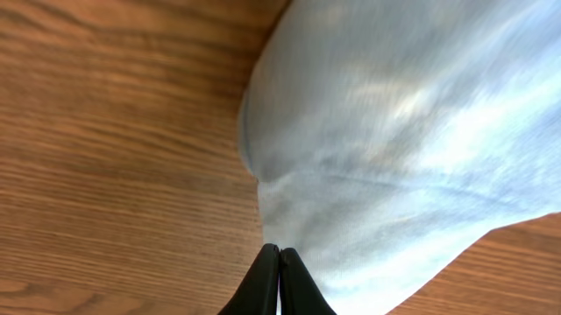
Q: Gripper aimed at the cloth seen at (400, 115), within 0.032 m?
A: No.
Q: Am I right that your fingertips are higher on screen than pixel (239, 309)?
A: Yes.
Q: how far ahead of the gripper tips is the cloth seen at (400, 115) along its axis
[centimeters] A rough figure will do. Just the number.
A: 4
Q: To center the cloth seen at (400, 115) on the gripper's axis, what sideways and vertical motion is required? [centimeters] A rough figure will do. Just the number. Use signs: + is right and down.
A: (5, -4)
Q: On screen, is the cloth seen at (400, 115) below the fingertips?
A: No.
